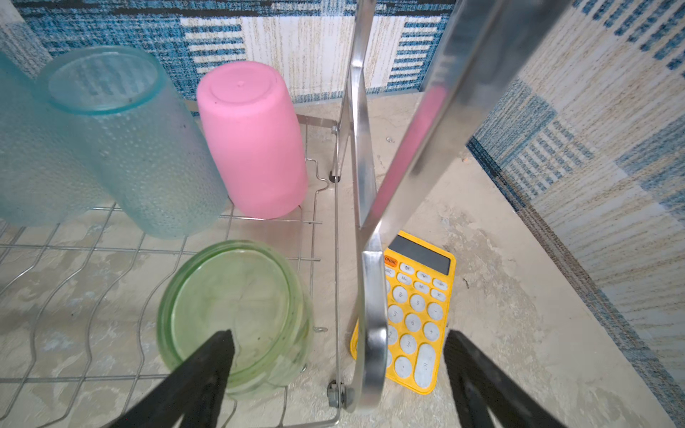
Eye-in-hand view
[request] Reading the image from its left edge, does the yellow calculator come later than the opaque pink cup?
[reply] Yes
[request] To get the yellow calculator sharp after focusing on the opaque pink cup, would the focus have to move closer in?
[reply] No
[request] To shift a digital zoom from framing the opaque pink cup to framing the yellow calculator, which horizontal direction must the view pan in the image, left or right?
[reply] Right
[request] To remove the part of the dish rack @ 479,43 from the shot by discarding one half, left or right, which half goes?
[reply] Right
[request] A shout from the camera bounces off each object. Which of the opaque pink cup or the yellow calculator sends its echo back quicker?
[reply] The opaque pink cup
